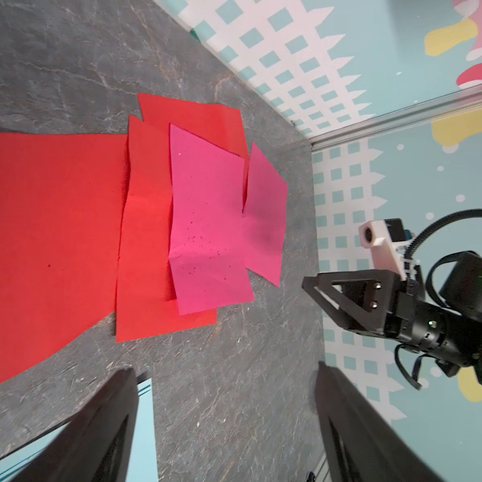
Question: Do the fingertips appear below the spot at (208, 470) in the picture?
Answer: no

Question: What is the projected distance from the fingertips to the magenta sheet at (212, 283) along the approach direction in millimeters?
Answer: 214

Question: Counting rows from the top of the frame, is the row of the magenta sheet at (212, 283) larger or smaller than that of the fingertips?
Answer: smaller

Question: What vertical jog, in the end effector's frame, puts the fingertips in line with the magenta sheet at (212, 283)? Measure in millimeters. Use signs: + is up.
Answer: -117

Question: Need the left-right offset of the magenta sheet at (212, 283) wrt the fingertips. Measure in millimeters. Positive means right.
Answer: -13

